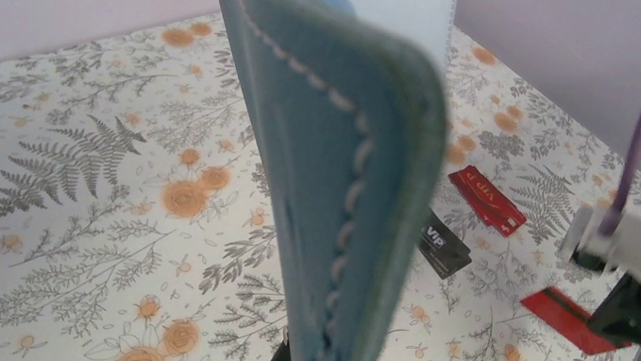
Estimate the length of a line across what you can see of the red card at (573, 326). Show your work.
Actual span ≈ 3.8 cm
Edge pixels: (565, 337), (585, 310)
Span in the image = √((585 − 565)² + (337 − 310)²) = 34 px
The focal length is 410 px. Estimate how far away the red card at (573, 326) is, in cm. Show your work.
Distance from the camera = focal length × actual span / span in the image = 410 × 3.8 / 34 = 45.8 cm
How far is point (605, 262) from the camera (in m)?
0.30
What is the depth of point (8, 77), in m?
0.45
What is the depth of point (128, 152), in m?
0.43
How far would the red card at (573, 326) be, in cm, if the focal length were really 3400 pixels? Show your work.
Distance from the camera = focal length × actual span / span in the image = 3400 × 3.8 / 34 = 380.0 cm
